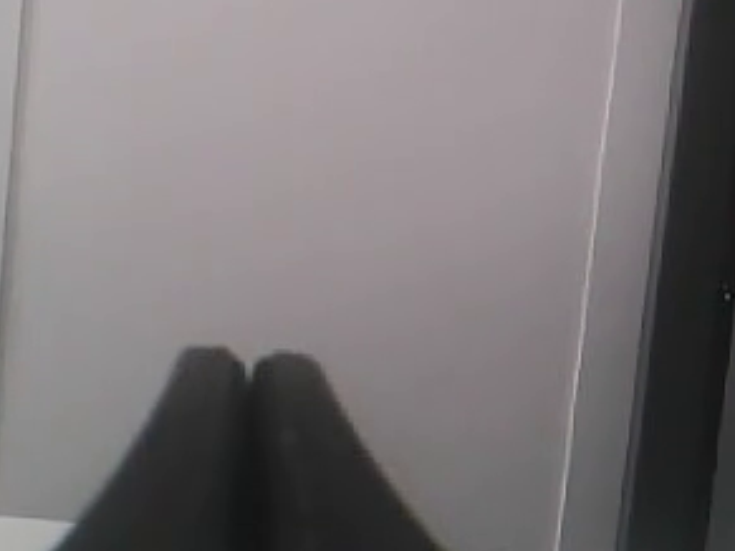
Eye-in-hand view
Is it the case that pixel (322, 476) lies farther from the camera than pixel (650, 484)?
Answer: no
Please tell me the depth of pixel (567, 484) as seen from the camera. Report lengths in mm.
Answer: 1046
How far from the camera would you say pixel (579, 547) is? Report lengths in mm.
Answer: 1051
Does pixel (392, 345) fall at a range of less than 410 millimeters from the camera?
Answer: no
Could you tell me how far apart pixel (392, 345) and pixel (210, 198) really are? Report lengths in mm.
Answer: 185
